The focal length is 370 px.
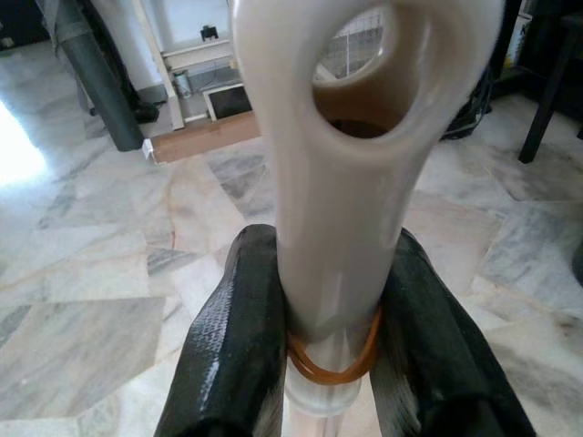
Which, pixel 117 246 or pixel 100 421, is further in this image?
pixel 117 246

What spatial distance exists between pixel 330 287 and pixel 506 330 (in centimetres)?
93.8

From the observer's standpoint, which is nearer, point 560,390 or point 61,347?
point 560,390

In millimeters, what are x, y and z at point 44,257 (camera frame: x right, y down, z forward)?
(-784, 128, 1151)

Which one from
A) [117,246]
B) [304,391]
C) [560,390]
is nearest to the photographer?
[304,391]

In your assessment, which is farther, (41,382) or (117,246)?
(117,246)

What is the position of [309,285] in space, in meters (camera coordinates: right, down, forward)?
(0.002, 0.012, 0.063)

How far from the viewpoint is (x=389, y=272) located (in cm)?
7.1

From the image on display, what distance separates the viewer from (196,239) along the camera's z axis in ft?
3.696

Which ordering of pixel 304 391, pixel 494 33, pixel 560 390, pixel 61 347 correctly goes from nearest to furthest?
pixel 494 33
pixel 304 391
pixel 560 390
pixel 61 347

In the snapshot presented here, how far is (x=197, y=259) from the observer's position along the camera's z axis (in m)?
1.071

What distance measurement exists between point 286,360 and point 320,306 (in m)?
0.013

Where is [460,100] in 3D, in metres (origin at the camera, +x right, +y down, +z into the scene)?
(0.026, -0.019, 0.059)

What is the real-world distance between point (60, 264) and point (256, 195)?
63.5 cm

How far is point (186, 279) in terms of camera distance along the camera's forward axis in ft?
3.363

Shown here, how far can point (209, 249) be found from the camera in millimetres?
1094

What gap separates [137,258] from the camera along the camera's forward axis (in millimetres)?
1104

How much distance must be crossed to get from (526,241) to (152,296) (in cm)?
101.1

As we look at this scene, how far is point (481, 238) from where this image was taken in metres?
1.004

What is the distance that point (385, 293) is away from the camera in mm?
69

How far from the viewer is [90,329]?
0.952m

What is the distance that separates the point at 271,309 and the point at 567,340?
993mm

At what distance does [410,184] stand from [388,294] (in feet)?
0.069
